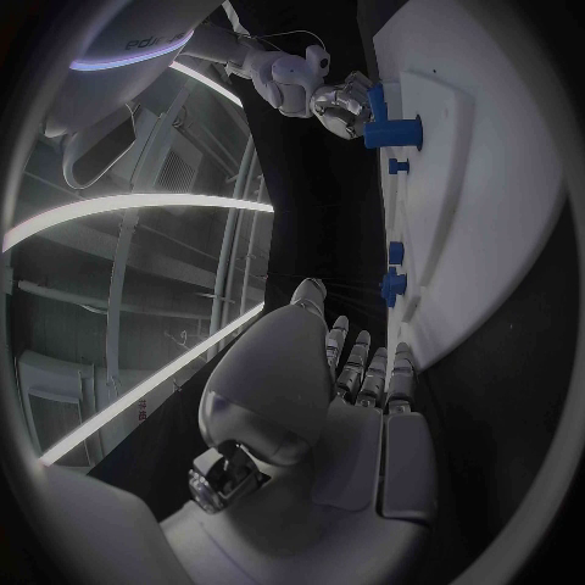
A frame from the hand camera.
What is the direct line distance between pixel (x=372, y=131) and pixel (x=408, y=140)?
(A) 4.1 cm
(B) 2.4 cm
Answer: B
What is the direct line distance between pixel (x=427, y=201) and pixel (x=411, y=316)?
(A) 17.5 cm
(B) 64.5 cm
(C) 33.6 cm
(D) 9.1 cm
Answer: D
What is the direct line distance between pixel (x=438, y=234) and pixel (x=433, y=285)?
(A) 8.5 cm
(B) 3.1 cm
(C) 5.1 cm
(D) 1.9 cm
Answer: B
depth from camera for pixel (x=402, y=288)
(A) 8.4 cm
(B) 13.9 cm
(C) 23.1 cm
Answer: B
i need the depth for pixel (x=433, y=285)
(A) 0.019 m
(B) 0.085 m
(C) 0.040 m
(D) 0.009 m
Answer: B
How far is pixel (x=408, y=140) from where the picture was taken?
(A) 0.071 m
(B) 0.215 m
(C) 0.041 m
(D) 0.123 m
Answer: A
